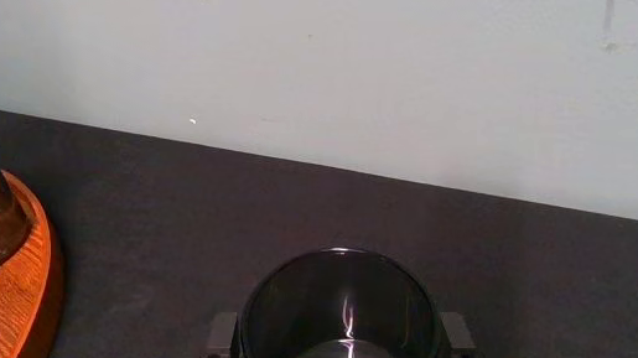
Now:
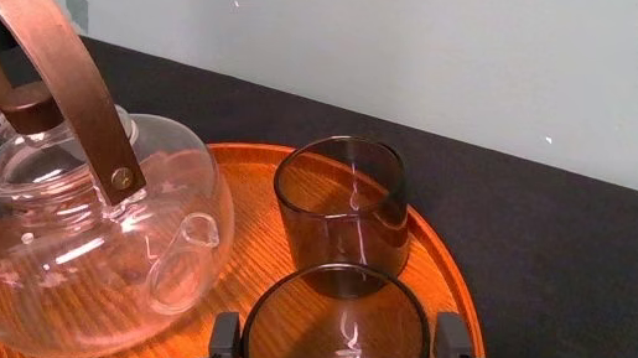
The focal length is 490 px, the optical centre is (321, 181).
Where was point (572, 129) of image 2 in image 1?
[203, 109]
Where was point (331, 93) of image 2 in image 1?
[20, 101]
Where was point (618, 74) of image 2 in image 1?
[213, 57]
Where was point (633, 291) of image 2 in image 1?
[212, 234]
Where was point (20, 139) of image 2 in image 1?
out of view
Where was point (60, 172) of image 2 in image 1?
out of view
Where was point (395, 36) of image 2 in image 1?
[49, 40]
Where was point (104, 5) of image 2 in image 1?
out of view
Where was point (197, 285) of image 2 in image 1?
out of view
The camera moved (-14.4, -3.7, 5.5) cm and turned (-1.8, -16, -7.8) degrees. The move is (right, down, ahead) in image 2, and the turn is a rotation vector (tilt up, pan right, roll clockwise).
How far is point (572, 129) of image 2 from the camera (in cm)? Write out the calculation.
Match in image 1: (203, 109)
Lens distortion: small
Corrected for the turn = (203, 109) rotated by (1.8, 16, 7.8) degrees = (353, 89)
Parallax in x = 353 - 572 = -219 px
Pixels from centre = 353 - 321 = 32 px
Depth = (focal length * move right - pixels from centre * move ahead) / parallax = (490 * (-14.4) - 32 * 5.5) / (-219) = (-7056 - 176) / (-219) = -7232 / (-219) = 33.0 cm
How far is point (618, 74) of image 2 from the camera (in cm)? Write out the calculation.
Match in image 1: (213, 57)
Lens distortion: small
Corrected for the turn = (213, 57) rotated by (1.8, 16, 7.8) degrees = (369, 39)
Parallax in x = 369 - 618 = -249 px
Pixels from centre = 369 - 321 = 48 px
Depth = (focal length * move right - pixels from centre * move ahead) / parallax = (490 * (-14.4) - 48 * 5.5) / (-249) = (-7056 - 264) / (-249) = -7320 / (-249) = 29.4 cm
